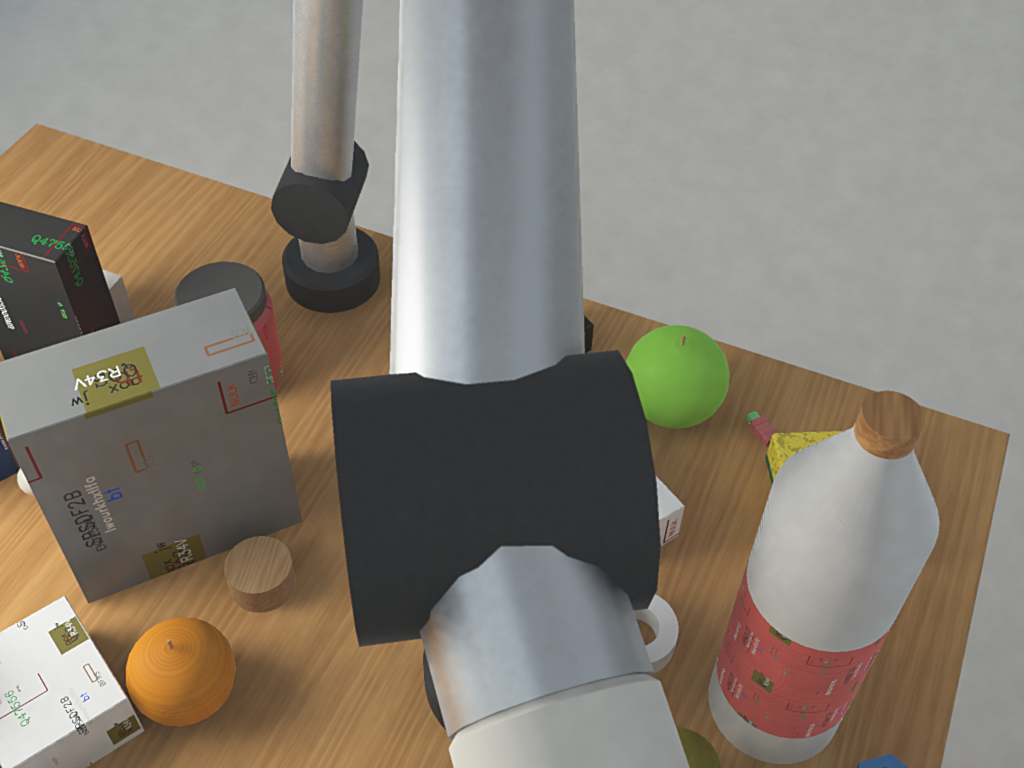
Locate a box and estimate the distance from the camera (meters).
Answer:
(152, 442), 0.762 meters

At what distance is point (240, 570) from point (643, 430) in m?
0.55

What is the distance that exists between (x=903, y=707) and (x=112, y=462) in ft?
1.80

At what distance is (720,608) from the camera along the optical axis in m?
0.86

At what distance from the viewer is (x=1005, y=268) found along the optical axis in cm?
223.4

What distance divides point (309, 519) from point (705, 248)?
1.49 m

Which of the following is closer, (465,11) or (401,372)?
(401,372)

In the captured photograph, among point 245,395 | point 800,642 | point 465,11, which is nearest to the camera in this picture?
point 465,11

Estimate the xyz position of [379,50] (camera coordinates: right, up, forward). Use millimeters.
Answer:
(-292, 735, 2643)

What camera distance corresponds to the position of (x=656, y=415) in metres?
0.93

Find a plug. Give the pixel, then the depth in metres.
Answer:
[760, 428], 0.952 metres

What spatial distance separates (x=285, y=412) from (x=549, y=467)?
64.5cm

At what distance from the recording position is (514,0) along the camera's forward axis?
0.42 meters

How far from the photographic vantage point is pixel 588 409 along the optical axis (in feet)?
1.18

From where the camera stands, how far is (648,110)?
252.2cm

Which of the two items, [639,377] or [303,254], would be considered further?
[303,254]

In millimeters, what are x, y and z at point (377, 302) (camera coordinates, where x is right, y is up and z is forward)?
(-117, 71, 1047)

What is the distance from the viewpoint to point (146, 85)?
2546 mm

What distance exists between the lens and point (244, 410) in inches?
30.73
